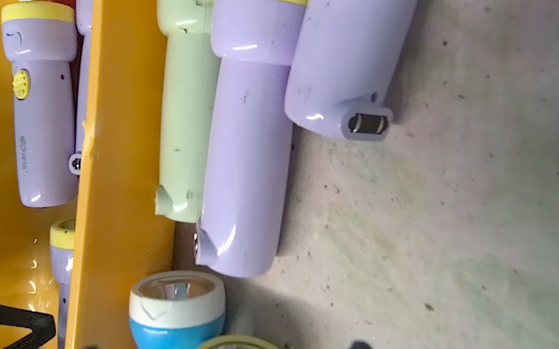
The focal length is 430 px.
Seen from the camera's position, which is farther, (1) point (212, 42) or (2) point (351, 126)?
(1) point (212, 42)

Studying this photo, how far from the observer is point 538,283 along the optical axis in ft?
0.49

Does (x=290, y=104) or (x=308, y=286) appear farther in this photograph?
(x=308, y=286)

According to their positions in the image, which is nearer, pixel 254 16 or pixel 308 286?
pixel 254 16

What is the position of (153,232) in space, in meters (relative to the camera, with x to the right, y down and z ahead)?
(-0.069, 0.029, 0.234)

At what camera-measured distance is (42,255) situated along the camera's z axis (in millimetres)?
393

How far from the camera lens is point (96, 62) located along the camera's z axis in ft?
0.62

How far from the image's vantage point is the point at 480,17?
0.514 ft

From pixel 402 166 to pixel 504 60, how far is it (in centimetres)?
4.8

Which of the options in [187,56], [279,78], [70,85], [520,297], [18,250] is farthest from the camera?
[18,250]

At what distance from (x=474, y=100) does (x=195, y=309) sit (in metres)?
0.14

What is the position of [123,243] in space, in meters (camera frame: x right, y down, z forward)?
(-0.080, 0.032, 0.215)

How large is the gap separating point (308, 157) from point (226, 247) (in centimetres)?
5.3

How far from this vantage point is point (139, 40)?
0.21m

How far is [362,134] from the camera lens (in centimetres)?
16.1

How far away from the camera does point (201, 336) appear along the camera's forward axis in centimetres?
20.8

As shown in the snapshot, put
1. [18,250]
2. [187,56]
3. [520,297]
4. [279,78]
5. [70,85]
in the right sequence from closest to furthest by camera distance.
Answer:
[520,297] → [279,78] → [187,56] → [70,85] → [18,250]

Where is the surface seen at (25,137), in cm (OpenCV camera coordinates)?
(-16.0, -2.1, 25.2)

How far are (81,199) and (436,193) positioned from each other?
0.488 ft

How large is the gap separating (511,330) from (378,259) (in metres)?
0.05

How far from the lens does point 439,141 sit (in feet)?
0.55

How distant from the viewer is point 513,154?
153 millimetres

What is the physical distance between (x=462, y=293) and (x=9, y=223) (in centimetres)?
37.5
